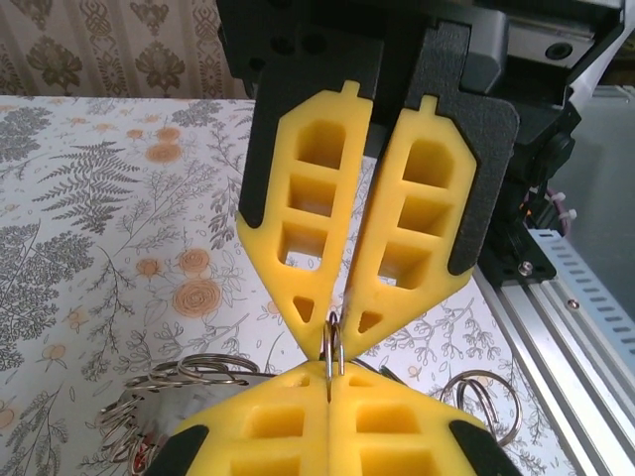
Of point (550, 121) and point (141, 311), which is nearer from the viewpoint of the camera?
point (550, 121)

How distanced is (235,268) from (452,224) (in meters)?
0.28

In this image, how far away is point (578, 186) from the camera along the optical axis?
1.622ft

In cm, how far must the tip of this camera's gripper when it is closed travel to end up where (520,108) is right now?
9.4

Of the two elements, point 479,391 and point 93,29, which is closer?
point 479,391

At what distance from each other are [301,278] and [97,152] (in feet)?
1.48

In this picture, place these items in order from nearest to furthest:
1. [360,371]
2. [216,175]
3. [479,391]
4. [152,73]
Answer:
[360,371] → [479,391] → [216,175] → [152,73]

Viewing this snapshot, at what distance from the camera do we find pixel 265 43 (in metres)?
0.10

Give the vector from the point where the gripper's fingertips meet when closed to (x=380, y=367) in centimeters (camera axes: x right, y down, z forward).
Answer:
(4.4, 6.4, 20.2)

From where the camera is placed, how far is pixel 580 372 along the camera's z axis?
1.019 ft

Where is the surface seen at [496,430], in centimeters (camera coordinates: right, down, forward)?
(12.5, 13.6, 27.1)

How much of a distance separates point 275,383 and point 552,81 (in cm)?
11.2

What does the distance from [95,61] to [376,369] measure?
56.6cm

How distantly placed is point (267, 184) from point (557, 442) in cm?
29.8

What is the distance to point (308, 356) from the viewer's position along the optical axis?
9.3 centimetres

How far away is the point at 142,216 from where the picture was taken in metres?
0.38

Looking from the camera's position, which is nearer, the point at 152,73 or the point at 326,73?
the point at 326,73

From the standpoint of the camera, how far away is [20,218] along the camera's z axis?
0.36 metres

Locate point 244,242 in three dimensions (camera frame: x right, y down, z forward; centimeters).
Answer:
(-1.8, 0.1, 9.1)

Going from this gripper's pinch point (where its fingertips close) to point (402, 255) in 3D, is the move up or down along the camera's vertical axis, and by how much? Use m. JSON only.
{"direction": "up", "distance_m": 0.030}

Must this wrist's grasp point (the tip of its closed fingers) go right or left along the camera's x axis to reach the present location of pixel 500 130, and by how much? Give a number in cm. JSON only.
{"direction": "right", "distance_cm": 3.9}

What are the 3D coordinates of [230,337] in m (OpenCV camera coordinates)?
(-0.070, 0.077, 0.301)

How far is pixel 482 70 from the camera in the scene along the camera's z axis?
86mm

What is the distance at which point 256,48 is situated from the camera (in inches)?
4.16

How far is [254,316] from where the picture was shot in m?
0.32

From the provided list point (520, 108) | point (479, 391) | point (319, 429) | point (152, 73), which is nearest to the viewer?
point (319, 429)

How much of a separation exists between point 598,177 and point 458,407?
414 millimetres
